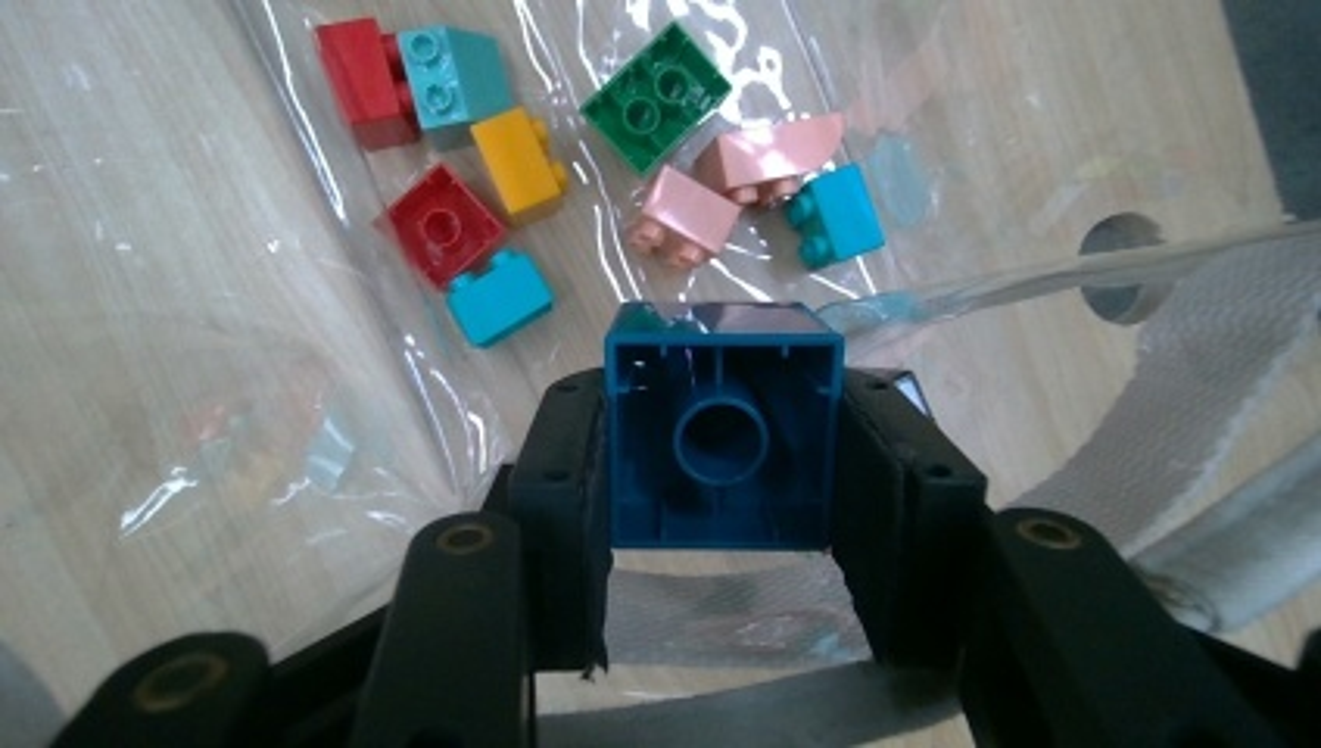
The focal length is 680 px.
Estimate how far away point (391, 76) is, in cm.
21.9
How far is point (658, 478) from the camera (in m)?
0.105
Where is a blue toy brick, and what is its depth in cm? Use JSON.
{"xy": [503, 297], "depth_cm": 22.8}
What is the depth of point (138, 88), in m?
0.233
